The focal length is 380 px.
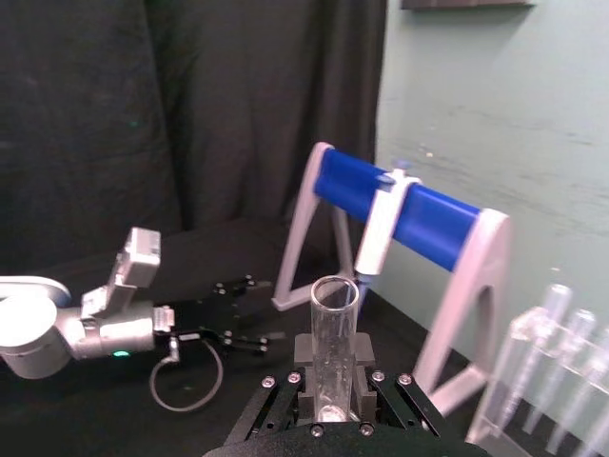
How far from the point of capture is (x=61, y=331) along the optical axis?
1.246 feet

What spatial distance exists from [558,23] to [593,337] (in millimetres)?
548

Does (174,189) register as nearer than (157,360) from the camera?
No

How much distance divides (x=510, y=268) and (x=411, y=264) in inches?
10.38

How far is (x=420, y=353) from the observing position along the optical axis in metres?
0.568

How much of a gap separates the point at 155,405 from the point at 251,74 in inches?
25.19

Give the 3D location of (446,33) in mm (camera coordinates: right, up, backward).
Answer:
(291, 398, -756)

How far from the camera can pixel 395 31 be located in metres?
0.850

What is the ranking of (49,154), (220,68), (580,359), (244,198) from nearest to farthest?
(580,359)
(49,154)
(220,68)
(244,198)

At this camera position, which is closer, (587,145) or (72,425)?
(72,425)

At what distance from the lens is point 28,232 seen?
0.692 meters

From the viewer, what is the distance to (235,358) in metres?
0.541

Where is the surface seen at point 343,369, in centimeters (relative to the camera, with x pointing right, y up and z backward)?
(1.6, -5.4, -14.5)

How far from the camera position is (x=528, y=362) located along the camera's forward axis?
13.99 inches

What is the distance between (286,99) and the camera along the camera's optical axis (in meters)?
0.845

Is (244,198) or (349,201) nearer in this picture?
(349,201)

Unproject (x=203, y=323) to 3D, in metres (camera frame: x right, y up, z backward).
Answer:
(-0.119, -0.111, -0.441)

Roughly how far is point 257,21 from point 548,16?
51.7 cm

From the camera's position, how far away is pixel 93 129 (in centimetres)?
66.7

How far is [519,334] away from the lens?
34.5 centimetres

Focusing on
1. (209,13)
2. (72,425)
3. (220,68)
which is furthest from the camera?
(220,68)

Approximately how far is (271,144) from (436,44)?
1.353 ft

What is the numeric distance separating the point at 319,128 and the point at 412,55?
0.852 ft
